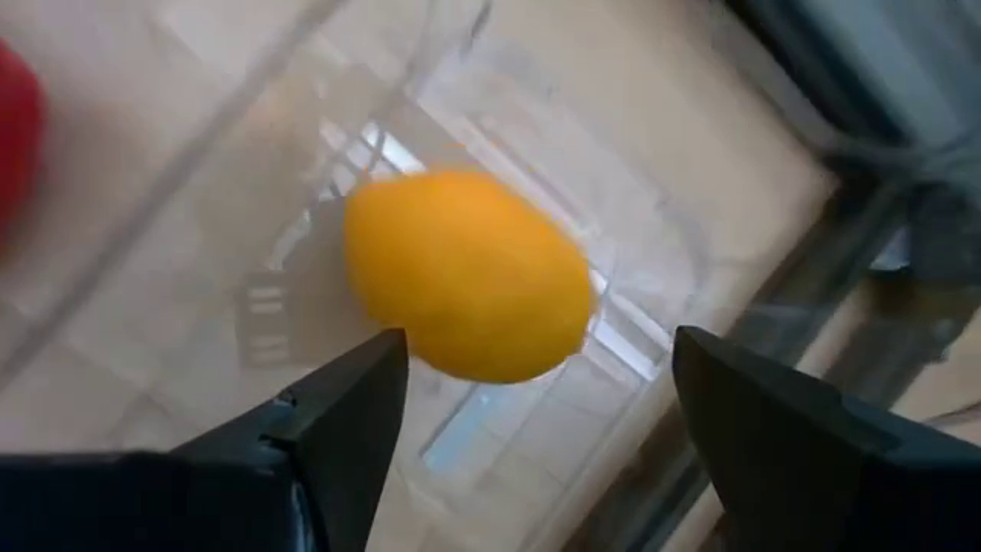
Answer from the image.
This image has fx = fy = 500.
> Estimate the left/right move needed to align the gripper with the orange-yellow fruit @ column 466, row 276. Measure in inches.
left: 0.6 in
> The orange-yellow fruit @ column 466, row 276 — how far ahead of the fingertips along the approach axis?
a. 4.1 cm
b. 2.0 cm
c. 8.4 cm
b.
